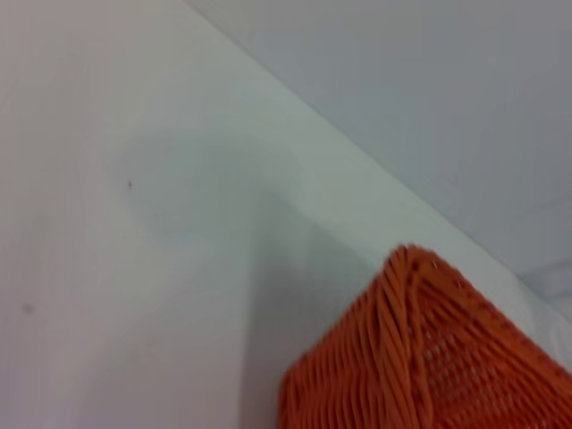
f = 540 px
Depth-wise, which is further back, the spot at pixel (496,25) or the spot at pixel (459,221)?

The spot at pixel (459,221)

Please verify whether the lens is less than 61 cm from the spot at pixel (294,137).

Yes

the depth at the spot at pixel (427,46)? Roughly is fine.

37 cm

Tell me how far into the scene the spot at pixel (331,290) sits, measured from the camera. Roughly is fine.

35 cm

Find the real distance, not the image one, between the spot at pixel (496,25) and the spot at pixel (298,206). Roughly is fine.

17 cm

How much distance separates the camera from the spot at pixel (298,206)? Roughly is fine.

36 cm

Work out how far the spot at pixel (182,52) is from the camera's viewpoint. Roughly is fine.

34 cm

